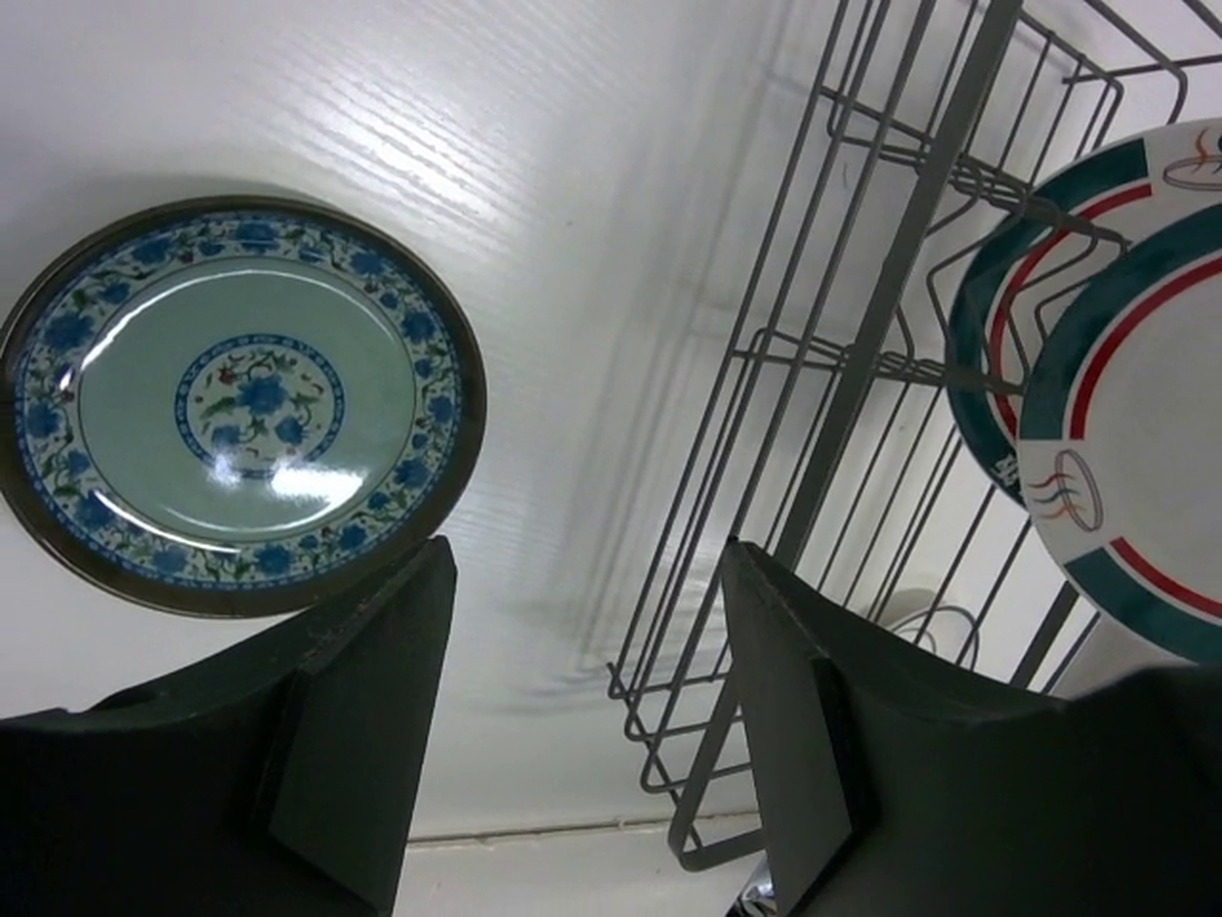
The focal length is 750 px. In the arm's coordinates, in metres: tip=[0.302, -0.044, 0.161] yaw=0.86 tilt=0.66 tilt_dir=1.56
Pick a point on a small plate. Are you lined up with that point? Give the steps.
Small plate: pixel (1117, 434)
Spot straight below the gripper: (375, 347)
Error right in the image ≈ 0.283 m
Error up in the image ≈ -0.054 m
Image right, in the arm's axes = (cos(yaw), sin(yaw)) = (cos(0.86), sin(0.86)) = (0.652, 0.758)
Image up, in the arm's axes = (-sin(yaw), cos(yaw)) = (-0.758, 0.652)
Move = error right · image right + error up · image up = 0.283 · (0.652, 0.758) + (-0.054) · (-0.758, 0.652) = (0.225, 0.179) m
New position = tip + move = (0.302, -0.044) + (0.225, 0.179) = (0.527, 0.135) m
Distance to move = √(0.225² + 0.179²) = 0.288 m
Lined up (within 0.02 m)? 0.288 ≥ 0.02, so no
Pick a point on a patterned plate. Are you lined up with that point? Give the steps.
Patterned plate: pixel (243, 381)
Spot straight below the gripper: (375, 347)
Error right in the image ≈ -0.045 m
Error up in the image ≈ -0.004 m
Image right, in the arm's axes = (cos(yaw), sin(yaw)) = (cos(0.86), sin(0.86)) = (0.652, 0.758)
Image up, in the arm's axes = (-sin(yaw), cos(yaw)) = (-0.758, 0.652)
Move = error right · image right + error up · image up = -0.045 · (0.652, 0.758) + (-0.004) · (-0.758, 0.652) = (-0.026, -0.037) m
New position = tip + move = (0.302, -0.044) + (-0.026, -0.037) = (0.276, -0.081) m
Distance to move = √((-0.026)² + (-0.037)²) = 0.045 m
Lined up (within 0.02 m)? 0.045 ≥ 0.02, so no
